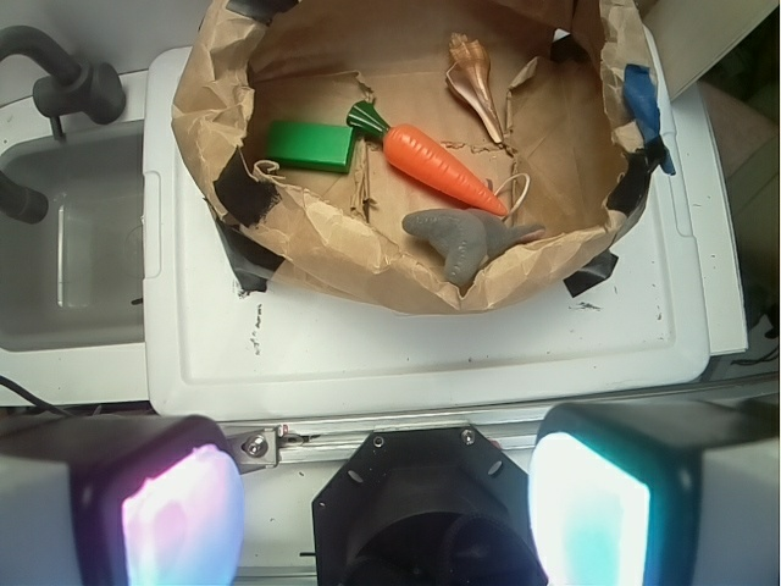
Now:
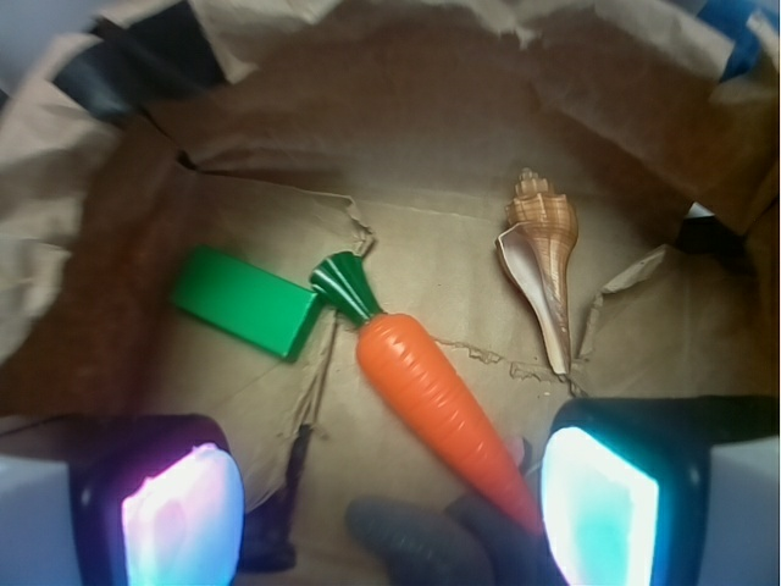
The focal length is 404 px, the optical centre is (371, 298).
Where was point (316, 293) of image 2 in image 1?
[352, 127]
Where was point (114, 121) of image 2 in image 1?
[265, 24]
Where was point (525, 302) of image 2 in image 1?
[470, 109]
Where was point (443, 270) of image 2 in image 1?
[419, 104]
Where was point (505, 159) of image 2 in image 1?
[440, 31]
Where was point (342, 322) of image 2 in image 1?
[369, 145]
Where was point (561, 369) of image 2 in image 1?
[498, 139]
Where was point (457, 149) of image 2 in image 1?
[410, 31]
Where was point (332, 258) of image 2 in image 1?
[356, 104]
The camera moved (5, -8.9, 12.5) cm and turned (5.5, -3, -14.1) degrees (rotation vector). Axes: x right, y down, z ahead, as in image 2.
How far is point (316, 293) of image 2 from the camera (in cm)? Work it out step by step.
Same point in image 1: (352, 127)
Lens distortion: small
Without the rotation = (352, 127) rotated by (-5.5, 3, 14.1) degrees = (409, 174)
Shift in y = 174 − 293 = -119 px
Pixels from centre = 174 − 298 = -124 px
Depth = (focal length × move down − pixels from centre × move ahead) / shift = (404 × (-8.9) − (-124) × 12.5) / (-119) = (-3595.6 − (-1550)) / (-119) = -2045.6 / (-119) = 17.2 cm
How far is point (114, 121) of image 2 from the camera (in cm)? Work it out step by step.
Same point in image 1: (265, 24)
Lens distortion: too large to triangulate
Depth by eye ≈ 9.0 cm
